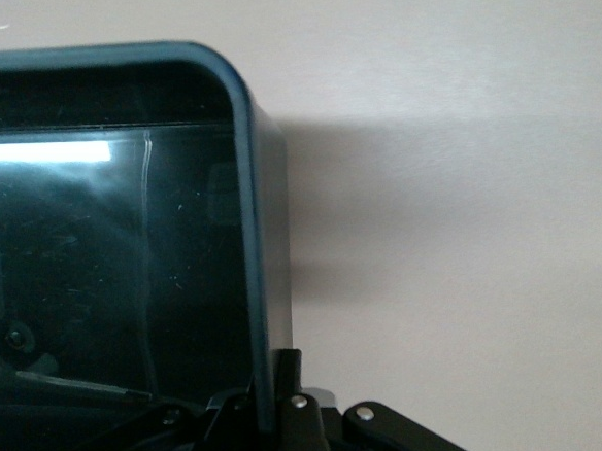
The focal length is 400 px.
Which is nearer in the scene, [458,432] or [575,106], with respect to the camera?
[575,106]

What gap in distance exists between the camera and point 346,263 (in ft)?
0.88

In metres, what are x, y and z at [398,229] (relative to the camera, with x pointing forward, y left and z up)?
(0.261, -0.064, -0.002)

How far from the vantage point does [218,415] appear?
0.11m

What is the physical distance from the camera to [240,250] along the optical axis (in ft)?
0.63

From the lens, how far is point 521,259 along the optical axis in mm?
257

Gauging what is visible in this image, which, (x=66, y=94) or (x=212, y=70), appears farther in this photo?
(x=66, y=94)

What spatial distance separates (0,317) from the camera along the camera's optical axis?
0.712 ft

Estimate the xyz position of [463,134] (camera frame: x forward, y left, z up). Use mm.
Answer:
(243, -100, 56)

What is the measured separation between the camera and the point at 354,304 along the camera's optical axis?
0.28m

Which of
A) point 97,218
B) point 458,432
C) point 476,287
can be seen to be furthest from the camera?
point 458,432

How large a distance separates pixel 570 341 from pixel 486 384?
0.06 metres

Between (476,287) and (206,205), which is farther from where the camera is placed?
(476,287)

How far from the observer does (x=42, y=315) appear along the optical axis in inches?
8.43

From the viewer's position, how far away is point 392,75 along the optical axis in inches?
9.45

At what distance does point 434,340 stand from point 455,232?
7.8 cm

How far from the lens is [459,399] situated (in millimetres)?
284

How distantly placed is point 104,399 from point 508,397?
26.4 cm

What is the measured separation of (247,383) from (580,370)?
228 millimetres

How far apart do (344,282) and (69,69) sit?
214 millimetres

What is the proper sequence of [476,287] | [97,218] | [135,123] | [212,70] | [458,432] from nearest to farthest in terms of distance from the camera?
1. [212,70]
2. [135,123]
3. [97,218]
4. [476,287]
5. [458,432]

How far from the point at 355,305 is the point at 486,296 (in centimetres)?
8.8

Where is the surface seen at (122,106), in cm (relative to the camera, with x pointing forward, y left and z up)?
(13.2, 5.9, 3.9)
